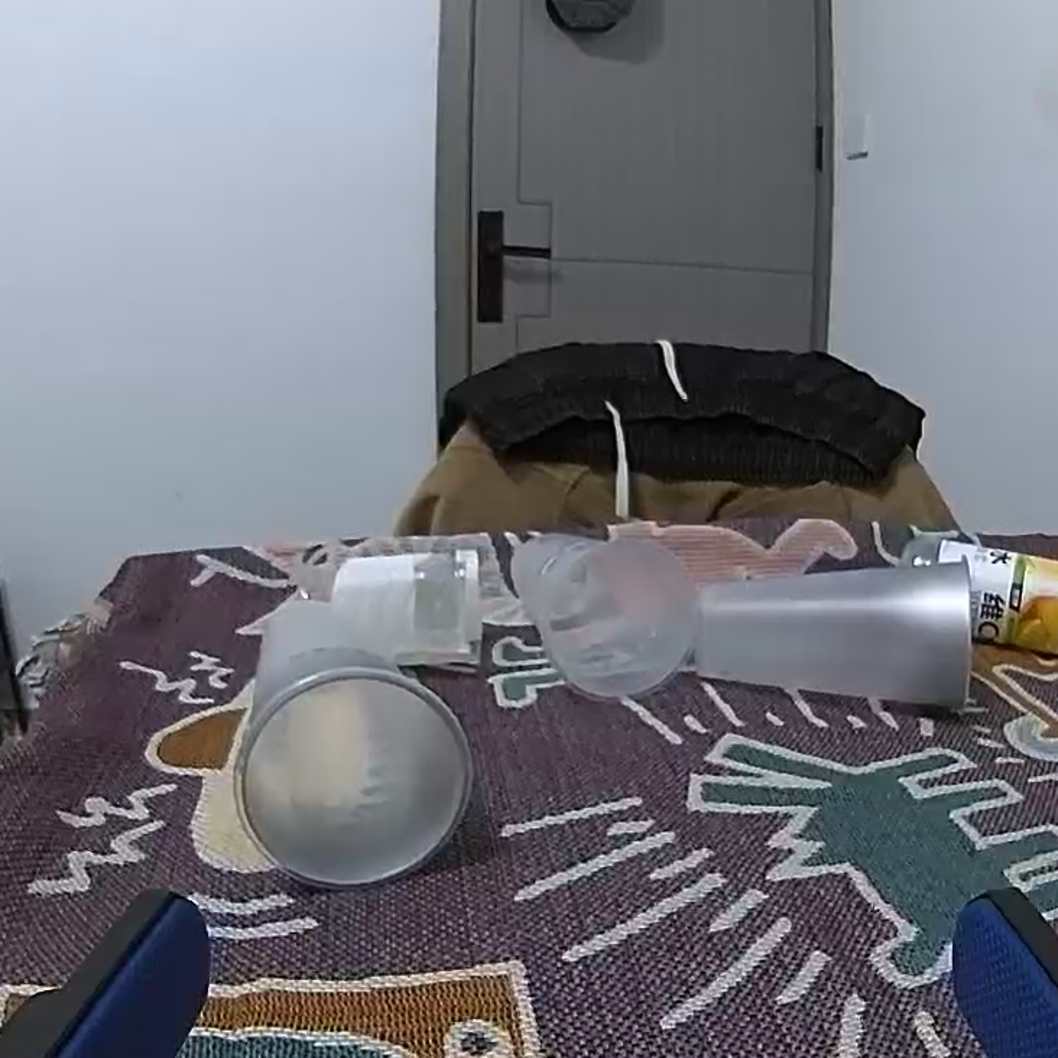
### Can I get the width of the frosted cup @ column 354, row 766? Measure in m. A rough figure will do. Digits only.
0.08

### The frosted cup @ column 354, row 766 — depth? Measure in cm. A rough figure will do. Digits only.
31

